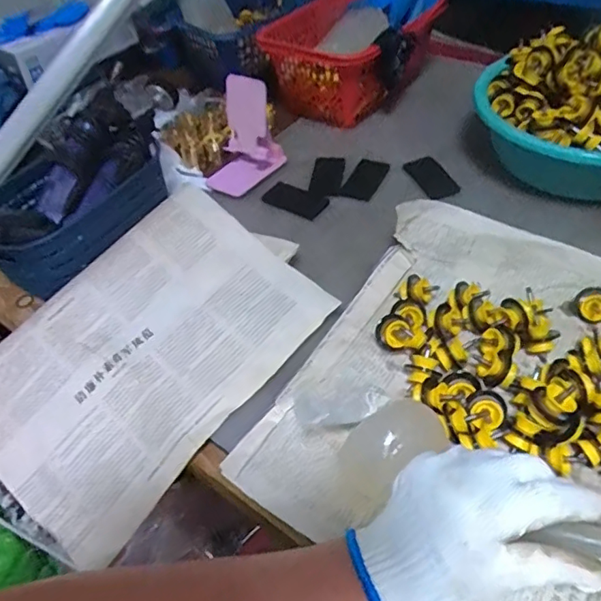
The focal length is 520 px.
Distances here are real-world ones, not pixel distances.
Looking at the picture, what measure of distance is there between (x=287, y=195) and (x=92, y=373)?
12.80 inches

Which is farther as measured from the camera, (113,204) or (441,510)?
(113,204)

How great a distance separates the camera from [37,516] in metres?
0.463

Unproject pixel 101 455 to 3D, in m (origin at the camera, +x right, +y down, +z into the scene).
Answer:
(-0.179, 0.139, 0.470)

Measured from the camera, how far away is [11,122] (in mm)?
619

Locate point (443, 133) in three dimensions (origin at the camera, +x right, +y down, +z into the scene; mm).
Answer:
(211, -246, 774)

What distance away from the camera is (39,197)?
23.59 inches

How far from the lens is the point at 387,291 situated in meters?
0.542

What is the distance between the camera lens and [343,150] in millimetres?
723

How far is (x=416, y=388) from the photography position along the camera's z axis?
447 mm

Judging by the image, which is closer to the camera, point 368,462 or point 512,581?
point 512,581

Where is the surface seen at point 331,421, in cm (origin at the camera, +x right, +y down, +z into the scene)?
(2.3, 9.0, 39.0)

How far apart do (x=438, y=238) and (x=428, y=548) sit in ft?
1.109

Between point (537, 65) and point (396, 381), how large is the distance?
0.416m

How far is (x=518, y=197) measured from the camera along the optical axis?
0.645 m

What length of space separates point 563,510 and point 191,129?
664 millimetres

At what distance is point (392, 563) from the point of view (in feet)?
1.048

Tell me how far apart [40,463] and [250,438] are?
0.194 m

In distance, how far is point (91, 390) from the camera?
0.491 m

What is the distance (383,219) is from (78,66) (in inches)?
16.29

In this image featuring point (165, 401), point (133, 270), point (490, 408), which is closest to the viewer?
point (490, 408)

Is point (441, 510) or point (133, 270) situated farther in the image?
point (133, 270)

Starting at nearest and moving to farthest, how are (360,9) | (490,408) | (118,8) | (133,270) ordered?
(490,408) → (133,270) → (118,8) → (360,9)
